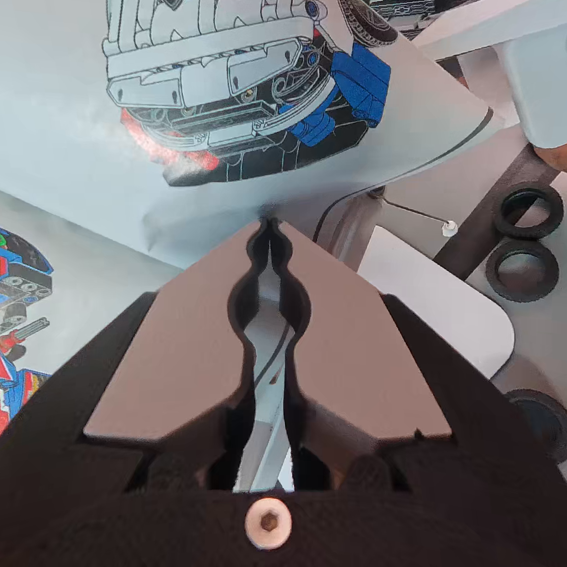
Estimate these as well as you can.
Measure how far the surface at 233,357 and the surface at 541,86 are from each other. Around 15.5 centimetres, point to point.
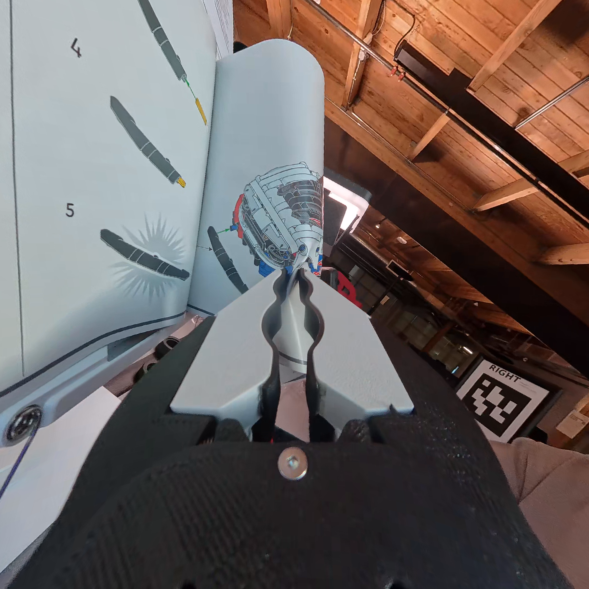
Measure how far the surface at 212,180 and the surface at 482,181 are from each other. Around 450.1 centimetres, point to point.
